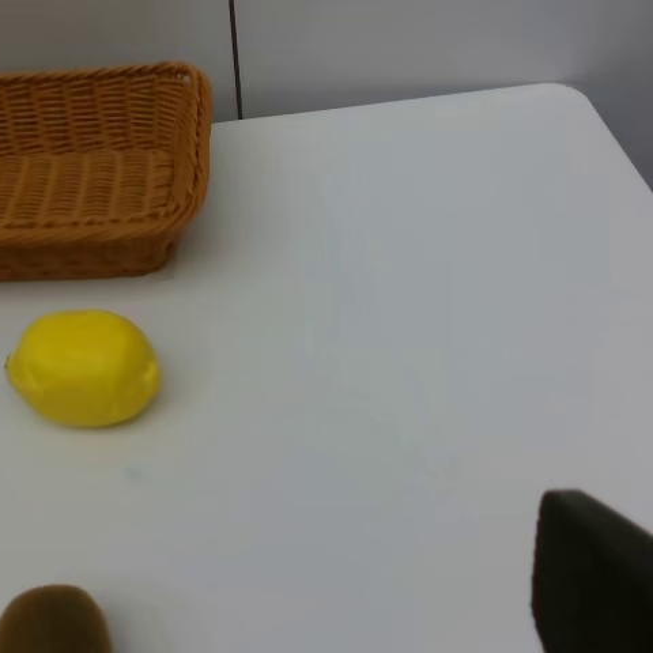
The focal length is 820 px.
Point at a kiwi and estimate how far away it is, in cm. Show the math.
Pixel: (53, 621)
Edges: (0, 618), (104, 618)
Apparent size = 104 - 0 = 104 px
Actual size ≈ 4.4 cm
Distance from the camera = focal length * actual size / apparent size = 820 * 4.4 / 104 = 34.7 cm
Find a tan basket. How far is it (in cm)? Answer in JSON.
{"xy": [0, 260], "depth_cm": 52.3}
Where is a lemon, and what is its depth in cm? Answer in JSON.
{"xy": [83, 369], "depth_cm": 43.5}
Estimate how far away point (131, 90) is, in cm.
62.0
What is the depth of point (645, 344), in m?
0.48
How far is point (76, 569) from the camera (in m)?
0.41
